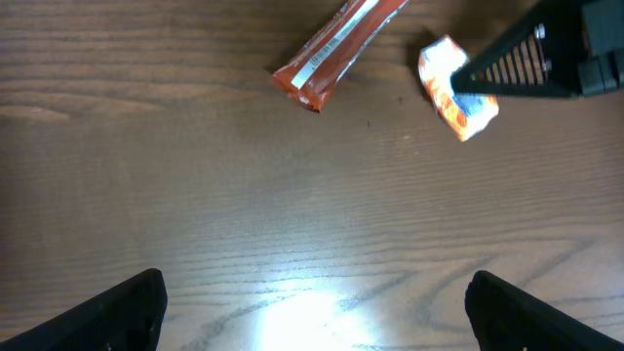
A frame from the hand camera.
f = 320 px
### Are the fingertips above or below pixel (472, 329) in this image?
above

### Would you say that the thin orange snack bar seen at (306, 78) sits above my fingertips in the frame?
yes

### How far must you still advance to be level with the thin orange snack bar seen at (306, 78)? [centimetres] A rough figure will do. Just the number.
20

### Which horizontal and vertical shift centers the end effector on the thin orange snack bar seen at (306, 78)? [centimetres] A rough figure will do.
1 to the left; 3 up

